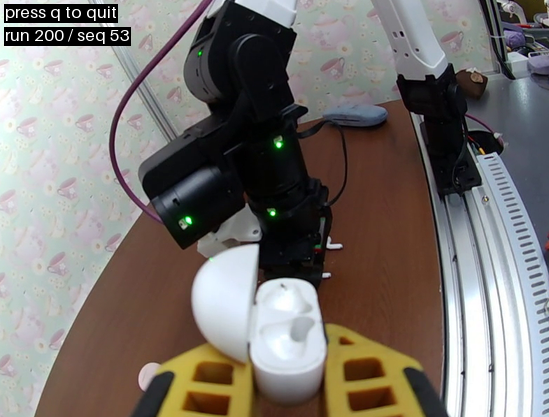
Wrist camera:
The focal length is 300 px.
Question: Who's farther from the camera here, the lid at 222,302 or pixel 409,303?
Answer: pixel 409,303

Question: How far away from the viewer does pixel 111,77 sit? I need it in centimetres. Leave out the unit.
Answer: 76

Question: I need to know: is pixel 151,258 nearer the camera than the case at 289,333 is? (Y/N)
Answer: N

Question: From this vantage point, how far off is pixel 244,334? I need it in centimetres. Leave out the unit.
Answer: 7

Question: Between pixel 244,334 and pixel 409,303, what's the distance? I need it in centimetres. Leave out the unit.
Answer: 25

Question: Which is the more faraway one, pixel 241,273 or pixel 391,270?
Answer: pixel 391,270

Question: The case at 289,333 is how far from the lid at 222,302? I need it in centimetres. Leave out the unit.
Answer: 2

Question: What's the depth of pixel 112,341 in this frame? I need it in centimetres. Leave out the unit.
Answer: 42

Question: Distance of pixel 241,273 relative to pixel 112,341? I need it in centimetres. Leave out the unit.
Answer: 49

